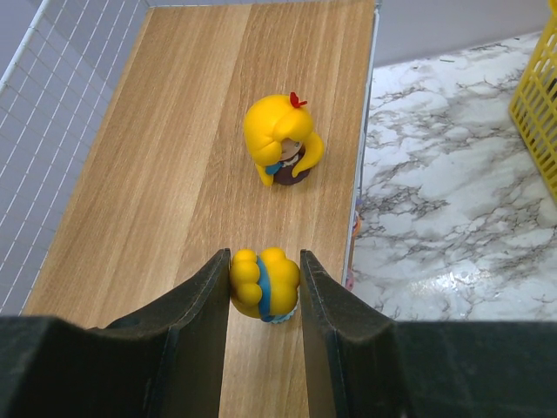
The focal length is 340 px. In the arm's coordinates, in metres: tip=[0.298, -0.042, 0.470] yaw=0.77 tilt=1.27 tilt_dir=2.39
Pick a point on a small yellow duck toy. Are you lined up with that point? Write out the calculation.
Small yellow duck toy: at (263, 284)
Where the gripper would land, going straight down: (266, 256)
Error right in the image ≈ 0.001 m
Error up in the image ≈ -0.013 m
Image right, in the arm's axes = (cos(yaw), sin(yaw)) = (cos(0.77), sin(0.77)) = (0.718, 0.696)
Image up, in the arm's axes = (-sin(yaw), cos(yaw)) = (-0.696, 0.718)
Move = error right * image right + error up * image up = 0.001 * (0.718, 0.696) + (-0.013) * (-0.696, 0.718) = (0.010, -0.009) m
Goal = tip + move = (0.298, -0.042) + (0.010, -0.009) = (0.308, -0.051) m
Distance to move = sqrt(0.010^2 + (-0.009)^2) = 0.013 m
Lined up (within 0.02 m)? 0.013 < 0.02, so yes
